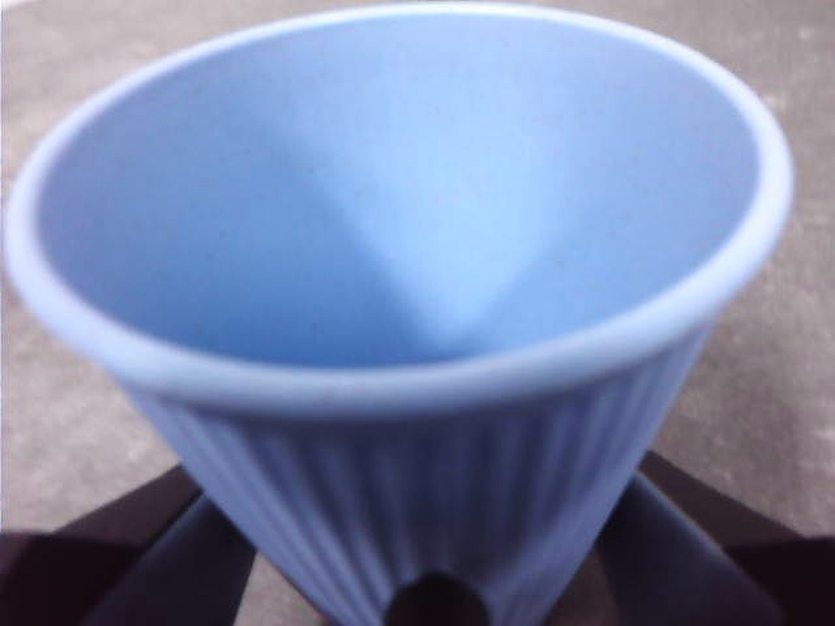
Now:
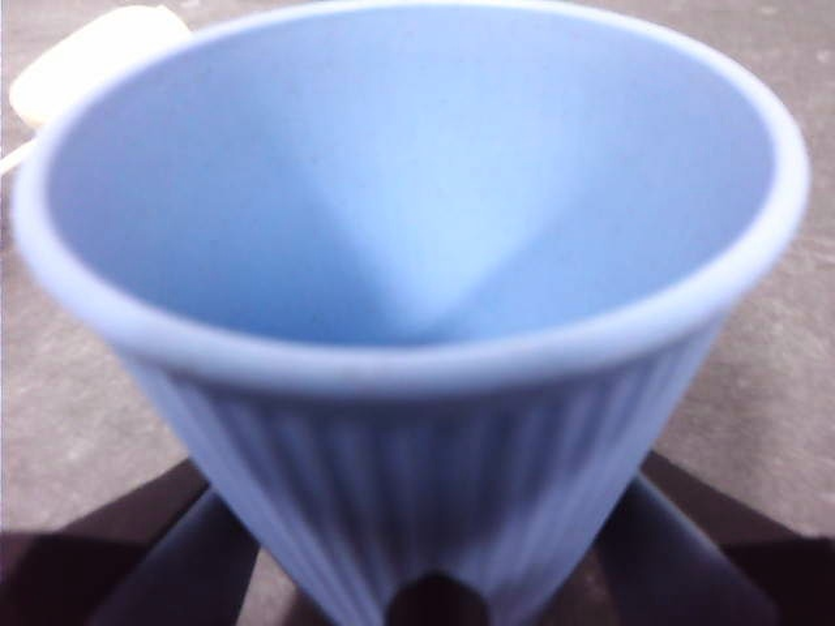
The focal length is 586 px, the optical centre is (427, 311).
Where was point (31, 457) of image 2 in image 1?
[95, 461]
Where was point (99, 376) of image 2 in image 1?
hidden
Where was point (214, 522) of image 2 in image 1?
on the gripper
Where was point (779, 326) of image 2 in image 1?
[770, 287]
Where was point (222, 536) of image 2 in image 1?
on the gripper
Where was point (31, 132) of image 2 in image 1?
hidden
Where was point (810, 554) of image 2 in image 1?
on the gripper
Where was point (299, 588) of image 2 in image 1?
on the gripper
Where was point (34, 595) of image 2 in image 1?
on the gripper
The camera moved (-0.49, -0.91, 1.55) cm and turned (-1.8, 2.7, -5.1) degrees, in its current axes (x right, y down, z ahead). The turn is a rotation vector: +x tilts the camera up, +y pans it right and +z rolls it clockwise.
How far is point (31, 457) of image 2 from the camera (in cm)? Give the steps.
In image 1: (95, 461)
Lens distortion: small
With the camera's turn undone = (95, 461) rotated by (1.8, -2.7, 5.1) degrees = (48, 414)
Shift in y = 414 - 457 = -43 px
Pixels from centre = 414 - 311 = 103 px
Depth = (focal length * move down - pixels from centre * move ahead) / shift = (586 * (-0.91) - 103 * 1.55) / (-43) = (-533.26 - 159.65) / (-43) = -692.91 / (-43) = 16.1 cm
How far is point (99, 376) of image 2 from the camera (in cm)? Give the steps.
In image 1: hidden, so can't triangulate
Depth by eye ~ 18.2 cm
